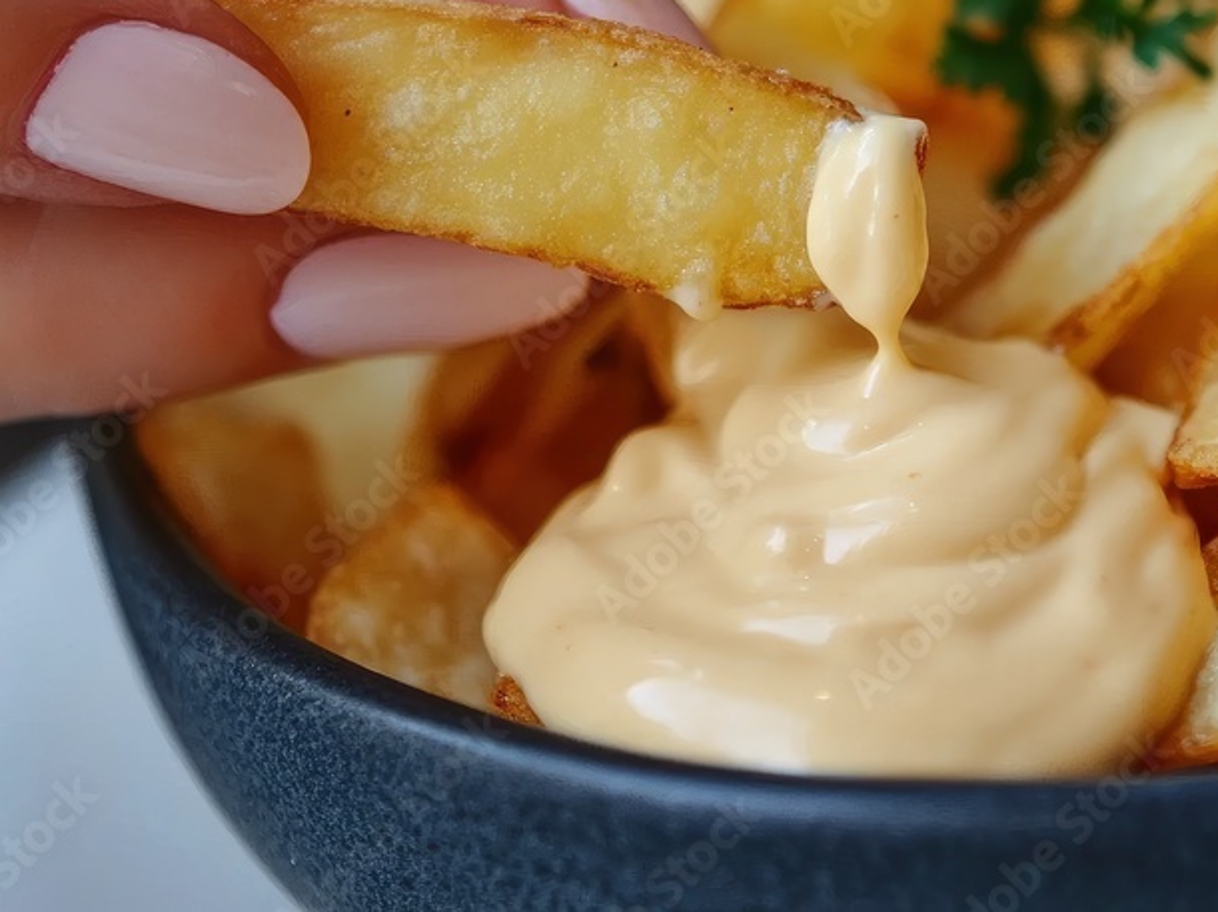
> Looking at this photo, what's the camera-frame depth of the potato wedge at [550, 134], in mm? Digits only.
154
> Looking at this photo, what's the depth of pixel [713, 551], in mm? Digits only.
161
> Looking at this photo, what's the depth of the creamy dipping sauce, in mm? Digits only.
159
